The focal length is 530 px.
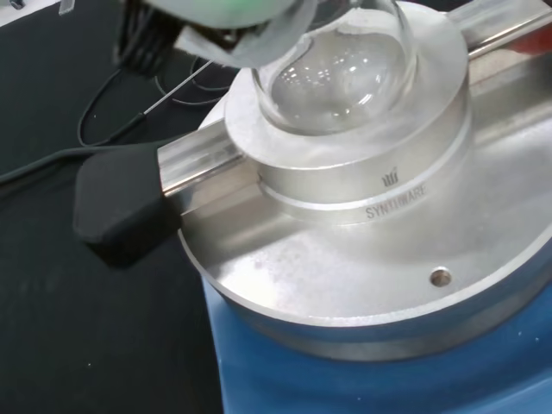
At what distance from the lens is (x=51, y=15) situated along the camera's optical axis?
64.7 cm

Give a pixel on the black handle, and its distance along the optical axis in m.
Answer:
[122,211], 0.169 m

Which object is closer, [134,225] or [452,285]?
[452,285]

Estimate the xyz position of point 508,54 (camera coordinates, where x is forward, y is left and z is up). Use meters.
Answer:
(0.167, -0.072, 0.048)

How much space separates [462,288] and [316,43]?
0.080 metres

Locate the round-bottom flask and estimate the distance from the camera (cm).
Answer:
(332, 65), 15.2 cm

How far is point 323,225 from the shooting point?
168 millimetres

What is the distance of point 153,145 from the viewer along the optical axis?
7.37 inches

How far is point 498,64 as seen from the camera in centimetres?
16.8

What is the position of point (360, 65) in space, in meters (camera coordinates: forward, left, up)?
(0.150, -0.023, 0.041)

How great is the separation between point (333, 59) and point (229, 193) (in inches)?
2.21

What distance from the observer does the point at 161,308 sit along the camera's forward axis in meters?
0.302

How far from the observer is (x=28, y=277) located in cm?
35.8

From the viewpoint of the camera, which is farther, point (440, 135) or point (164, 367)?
point (164, 367)

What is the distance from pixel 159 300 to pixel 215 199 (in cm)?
14.7

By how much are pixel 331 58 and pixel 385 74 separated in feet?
0.053

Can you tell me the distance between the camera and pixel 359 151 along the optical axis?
146 millimetres

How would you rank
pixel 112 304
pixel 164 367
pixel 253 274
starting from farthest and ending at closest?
pixel 112 304 > pixel 164 367 > pixel 253 274

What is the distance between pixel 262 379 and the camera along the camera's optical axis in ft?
0.589

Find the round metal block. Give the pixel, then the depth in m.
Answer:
(362,172), 0.148 m
